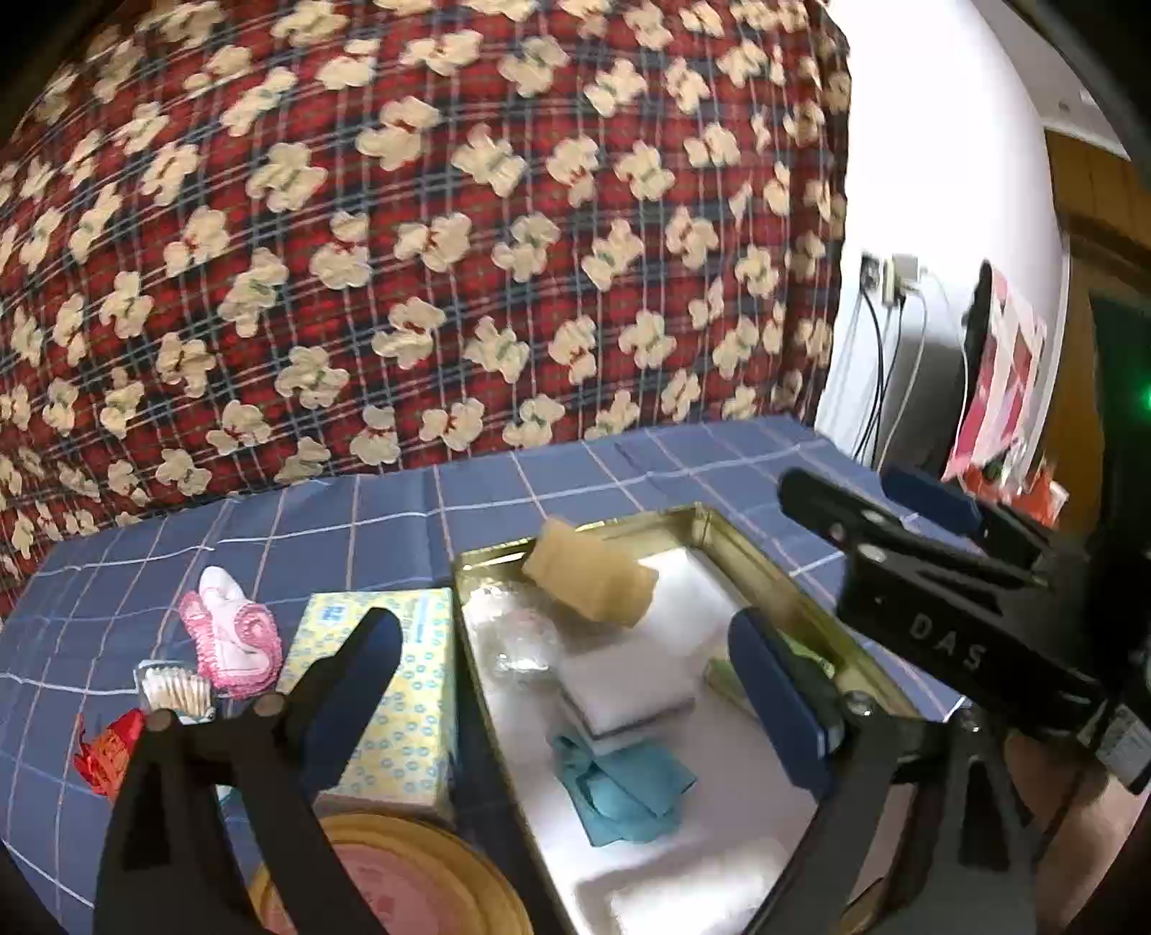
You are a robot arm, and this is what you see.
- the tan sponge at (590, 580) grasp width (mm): 46
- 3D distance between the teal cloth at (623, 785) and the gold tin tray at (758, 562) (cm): 17
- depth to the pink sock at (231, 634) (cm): 21
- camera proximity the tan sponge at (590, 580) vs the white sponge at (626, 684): white sponge
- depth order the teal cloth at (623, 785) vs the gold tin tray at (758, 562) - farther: gold tin tray
